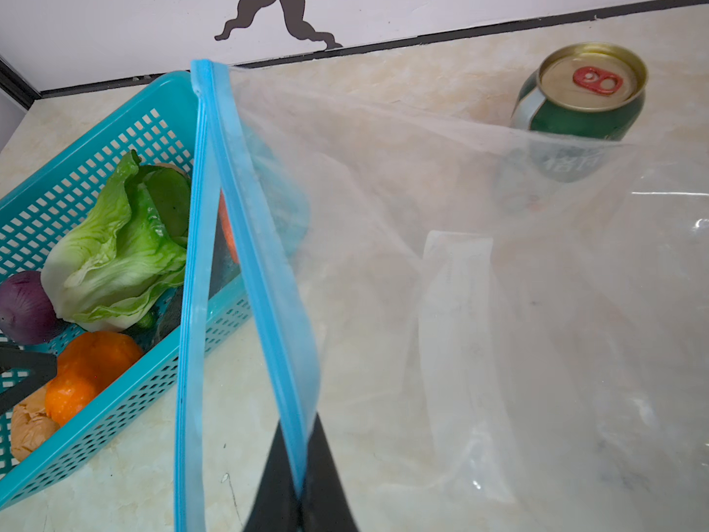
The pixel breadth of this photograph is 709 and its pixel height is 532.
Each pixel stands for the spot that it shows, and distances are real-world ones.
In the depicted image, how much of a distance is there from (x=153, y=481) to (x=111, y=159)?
0.299 m

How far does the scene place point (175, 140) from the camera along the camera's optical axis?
13.55 inches

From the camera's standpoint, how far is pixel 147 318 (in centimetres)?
28.2

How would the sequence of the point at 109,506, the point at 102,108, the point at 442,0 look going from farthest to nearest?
1. the point at 102,108
2. the point at 442,0
3. the point at 109,506

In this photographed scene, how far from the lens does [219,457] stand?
0.270 meters

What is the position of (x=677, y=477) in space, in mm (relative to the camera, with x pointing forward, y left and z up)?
(244, -188, -116)

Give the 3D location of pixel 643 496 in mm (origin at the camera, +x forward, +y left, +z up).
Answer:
(242, -168, -128)

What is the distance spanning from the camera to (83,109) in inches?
19.19

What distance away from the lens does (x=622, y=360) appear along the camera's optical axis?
0.269m

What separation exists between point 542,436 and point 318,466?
0.234 meters

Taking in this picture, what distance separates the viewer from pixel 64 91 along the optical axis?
533mm

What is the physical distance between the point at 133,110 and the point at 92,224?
134mm

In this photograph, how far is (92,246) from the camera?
0.245 m

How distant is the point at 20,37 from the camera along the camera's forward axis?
1.484ft

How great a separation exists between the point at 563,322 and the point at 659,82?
0.796 ft

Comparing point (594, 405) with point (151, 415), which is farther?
point (151, 415)

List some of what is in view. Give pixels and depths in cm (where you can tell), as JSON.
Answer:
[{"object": "zipper", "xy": [249, 226]}, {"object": "bag", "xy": [503, 292], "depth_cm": 29.3}]
